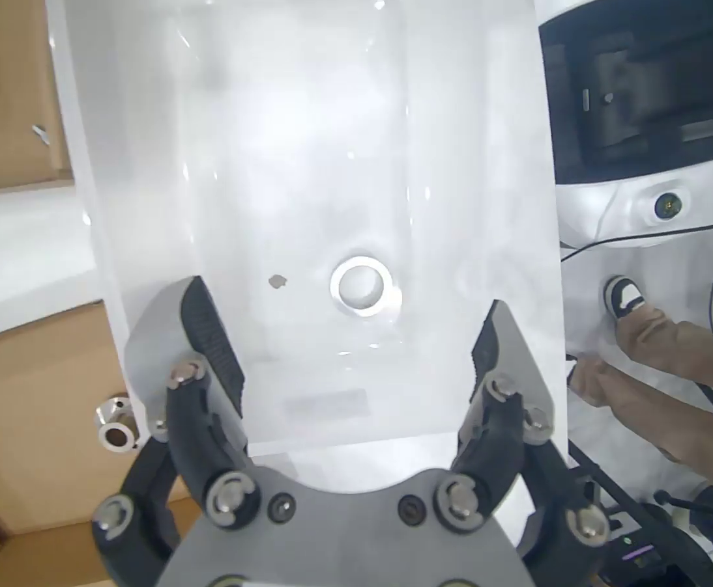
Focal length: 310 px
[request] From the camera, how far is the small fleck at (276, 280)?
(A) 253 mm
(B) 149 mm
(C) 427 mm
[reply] A
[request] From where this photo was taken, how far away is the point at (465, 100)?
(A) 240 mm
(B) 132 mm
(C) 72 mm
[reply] A
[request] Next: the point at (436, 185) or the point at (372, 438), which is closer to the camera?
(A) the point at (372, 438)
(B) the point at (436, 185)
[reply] B
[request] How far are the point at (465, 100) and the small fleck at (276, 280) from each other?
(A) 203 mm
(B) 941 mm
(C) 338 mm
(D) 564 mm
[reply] A
